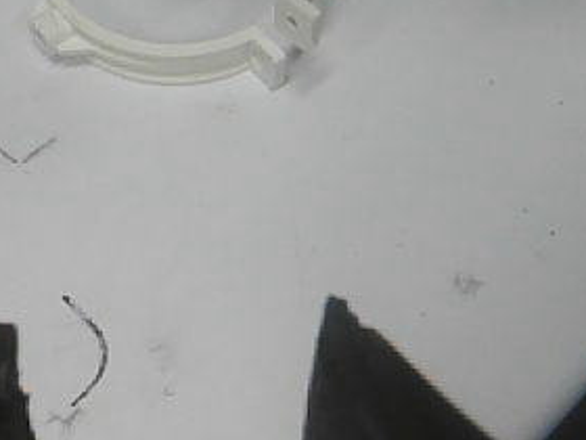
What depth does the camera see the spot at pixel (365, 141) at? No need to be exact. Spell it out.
forty-two centimetres
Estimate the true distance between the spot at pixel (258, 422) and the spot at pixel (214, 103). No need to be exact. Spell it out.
thirteen centimetres
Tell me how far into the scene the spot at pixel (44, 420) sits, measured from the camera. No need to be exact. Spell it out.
thirty-five centimetres
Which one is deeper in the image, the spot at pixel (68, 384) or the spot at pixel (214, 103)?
the spot at pixel (214, 103)
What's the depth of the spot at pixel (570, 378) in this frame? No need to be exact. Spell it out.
thirty-eight centimetres
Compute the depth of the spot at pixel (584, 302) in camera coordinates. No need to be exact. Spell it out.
thirty-nine centimetres
